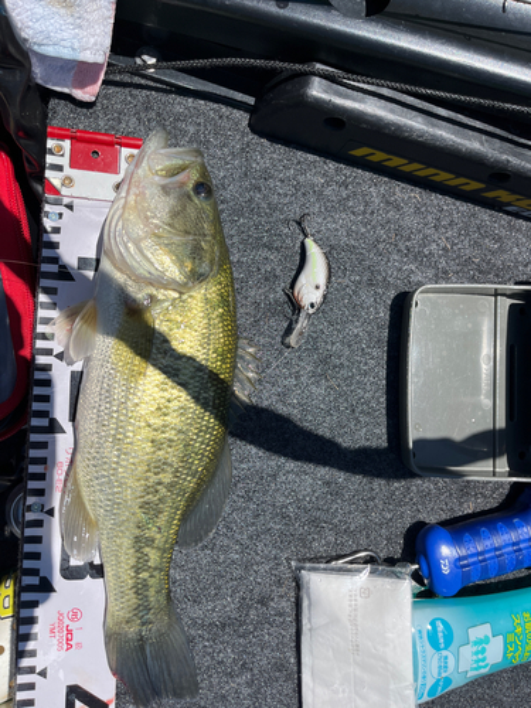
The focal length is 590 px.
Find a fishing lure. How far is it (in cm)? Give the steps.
Location: (306, 288)
Edge pixels: (293, 347), (305, 215)
Apparent size = sqrt((305 - 293)^2 + (347 - 215)^2) = 133 px
Real size: about 9.2 cm
Depth = focal length * real size / apparent size = 590 * 9.2 / 133 = 40.8 cm
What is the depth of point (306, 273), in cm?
40.8
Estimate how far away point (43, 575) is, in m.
0.358
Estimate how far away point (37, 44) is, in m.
0.321
